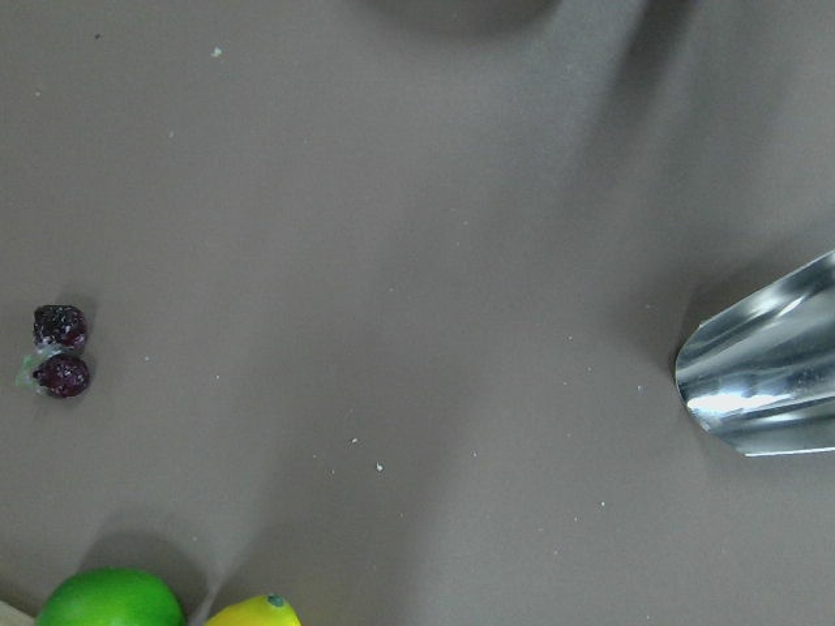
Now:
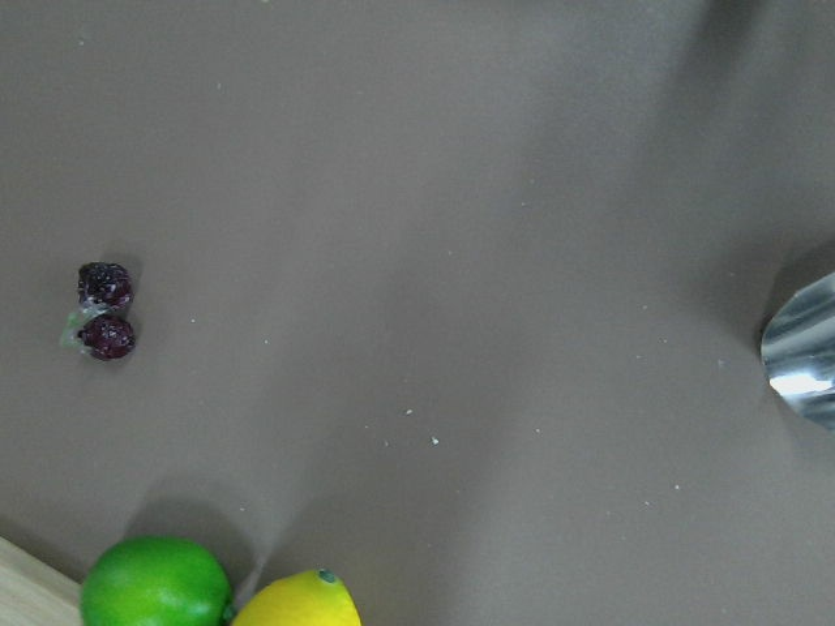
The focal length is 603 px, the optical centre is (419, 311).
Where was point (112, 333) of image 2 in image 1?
[67, 372]
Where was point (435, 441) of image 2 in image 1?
[379, 467]
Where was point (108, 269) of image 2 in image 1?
[63, 311]
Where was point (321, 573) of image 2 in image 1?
[270, 598]
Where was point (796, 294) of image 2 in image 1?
[702, 324]
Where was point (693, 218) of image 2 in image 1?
[611, 256]
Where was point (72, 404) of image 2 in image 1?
[27, 442]
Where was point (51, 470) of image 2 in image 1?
[6, 506]
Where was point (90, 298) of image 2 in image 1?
[45, 339]
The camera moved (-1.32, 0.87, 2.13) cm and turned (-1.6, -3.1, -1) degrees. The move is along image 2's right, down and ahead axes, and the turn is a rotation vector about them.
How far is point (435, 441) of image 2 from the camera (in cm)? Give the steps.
Same point in image 1: (379, 467)
Lens distortion: small
Without the rotation = (379, 467) rotated by (1.6, 3.1, 1) degrees = (409, 448)
Parallax in x = 409 − 435 = -26 px
Pixels from centre = 409 − 419 = -10 px
Depth = (focal length × move right − pixels from centre × move ahead) / parallax = (603 × (-1.32) − (-10) × 2.13) / (-26) = (-795.96 − (-21.3)) / (-26) = -774.66 / (-26) = 29.8 cm
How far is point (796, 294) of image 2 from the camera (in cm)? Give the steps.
Same point in image 1: (702, 324)
Lens distortion: small
Without the rotation = (702, 324) rotated by (1.6, 3.1, 1) degrees = (743, 313)
Parallax in x = 743 − 796 = -53 px
Pixels from centre = 743 − 419 = 324 px
Depth = (focal length × move right − pixels from centre × move ahead) / parallax = (603 × (-1.32) − 324 × 2.13) / (-53) = (-795.96 − 690.12) / (-53) = -1486.08 / (-53) = 28.0 cm
